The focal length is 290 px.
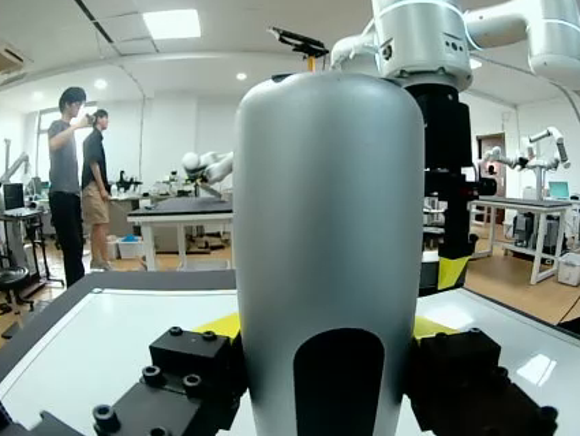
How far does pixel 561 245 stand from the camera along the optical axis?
1953 mm

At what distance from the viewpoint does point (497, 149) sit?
2.74 meters

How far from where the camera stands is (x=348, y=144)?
65 millimetres

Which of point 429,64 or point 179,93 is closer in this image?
point 429,64

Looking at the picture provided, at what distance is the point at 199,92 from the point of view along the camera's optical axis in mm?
4591

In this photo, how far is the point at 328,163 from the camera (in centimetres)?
6.6

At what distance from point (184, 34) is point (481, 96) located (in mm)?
4943

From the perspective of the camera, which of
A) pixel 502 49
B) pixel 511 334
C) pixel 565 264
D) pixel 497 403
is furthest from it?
pixel 502 49

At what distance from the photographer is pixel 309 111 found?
0.07 meters

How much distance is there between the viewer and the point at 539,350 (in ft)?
0.61

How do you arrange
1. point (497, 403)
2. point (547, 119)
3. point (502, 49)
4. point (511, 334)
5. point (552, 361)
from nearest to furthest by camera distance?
point (497, 403) → point (552, 361) → point (511, 334) → point (502, 49) → point (547, 119)

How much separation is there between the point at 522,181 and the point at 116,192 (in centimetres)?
712.4

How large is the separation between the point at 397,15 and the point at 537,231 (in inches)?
144.68

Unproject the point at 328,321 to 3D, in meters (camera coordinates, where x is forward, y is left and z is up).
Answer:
(0.069, -0.009, -0.026)

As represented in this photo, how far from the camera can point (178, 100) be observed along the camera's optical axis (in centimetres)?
452.7

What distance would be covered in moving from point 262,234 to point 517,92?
19.018ft

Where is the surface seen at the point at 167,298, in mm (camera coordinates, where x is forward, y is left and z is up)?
(385, 182, -117)

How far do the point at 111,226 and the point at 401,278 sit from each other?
4.12 meters

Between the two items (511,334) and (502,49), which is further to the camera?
(502,49)

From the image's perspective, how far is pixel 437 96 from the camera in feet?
0.70

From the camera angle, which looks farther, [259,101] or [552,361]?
[552,361]

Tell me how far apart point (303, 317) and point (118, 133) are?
18.290 ft

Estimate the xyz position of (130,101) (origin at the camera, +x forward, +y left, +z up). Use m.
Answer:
(4.368, 2.972, 2.039)
